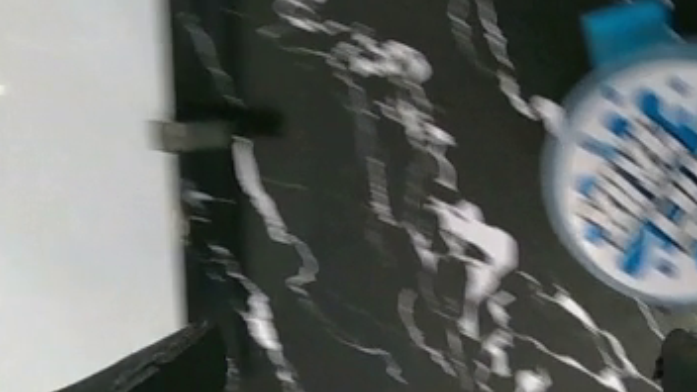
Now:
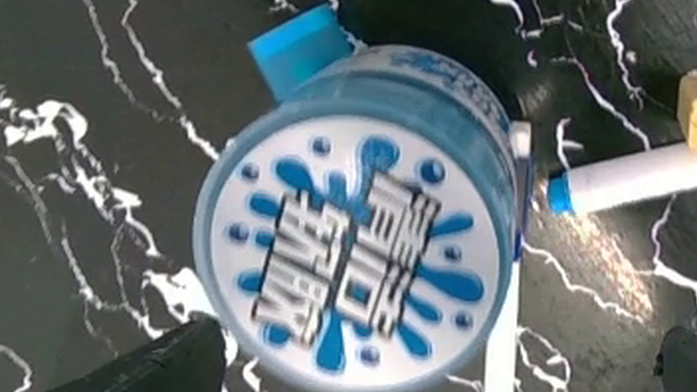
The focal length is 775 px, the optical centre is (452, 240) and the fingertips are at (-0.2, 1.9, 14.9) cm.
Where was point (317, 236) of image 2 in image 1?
[651, 158]
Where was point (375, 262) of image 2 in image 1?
[694, 188]
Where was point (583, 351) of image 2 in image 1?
out of view
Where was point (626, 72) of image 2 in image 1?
out of view
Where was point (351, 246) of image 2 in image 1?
[678, 172]
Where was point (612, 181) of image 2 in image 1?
out of view
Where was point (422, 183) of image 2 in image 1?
out of view
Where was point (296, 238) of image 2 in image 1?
[633, 157]
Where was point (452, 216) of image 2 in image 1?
out of view
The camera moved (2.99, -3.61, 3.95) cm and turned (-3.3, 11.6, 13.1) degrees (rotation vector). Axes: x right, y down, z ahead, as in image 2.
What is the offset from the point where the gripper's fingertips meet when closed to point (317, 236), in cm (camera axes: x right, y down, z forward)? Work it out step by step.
In image 1: (651, 158)
Lens distortion: small
With the camera's turn undone = (651, 158) rotated by (3.3, -11.6, -13.1) degrees = (464, 91)
Shift in x = 464 − 317 = 147 px
Pixels from centre = 464 − 452 = 12 px
Depth = (focal length × move right − pixels from centre × move ahead) / shift = (775 × 2.99 − 12 × 3.95) / 147 = (2317.25 − 47.4) / 147 = 2269.85 / 147 = 15.4 cm
Right of the camera = (x − centre x) × depth / focal length = (317 − 452) × 15.4 / 775 = -2.7 cm
Down from the camera = (y − centre y) × depth / focal length = (236 − 240) × 15.4 / 775 = -0.1 cm
Offset = (right, down, depth) − fingertips = (-2.7, -0.1, 15.4) − (-0.2, 1.9, 14.9) = (-2.5, -2.0, 0.5) cm
Would the fingertips close on that exact spot? no
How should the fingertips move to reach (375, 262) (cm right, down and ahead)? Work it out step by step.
In image 1: (694, 188)
Lens distortion: small
With the camera's turn undone = (694, 188) rotated by (3.3, -11.6, -13.1) degrees = (510, 112)
Shift in y = 112 − 262 = -150 px
Pixels from centre = 112 − 240 = -128 px
Depth = (focal length × move down − pixels from centre × move ahead) / shift = (775 × (-3.61) − (-128) × 3.95) / (-150) = (-2797.75 − (-505.6)) / (-150) = -2292.15 / (-150) = 15.3 cm
Right of the camera = (x − centre x) × depth / focal length = (375 − 452) × 15.3 / 775 = -1.5 cm
Down from the camera = (y − centre y) × depth / focal length = (262 − 240) × 15.3 / 775 = 0.4 cm
Offset = (right, down, depth) − fingertips = (-1.5, 0.4, 15.3) − (-0.2, 1.9, 14.9) = (-1.3, -1.5, 0.4) cm
Would the fingertips close on that exact spot? maybe
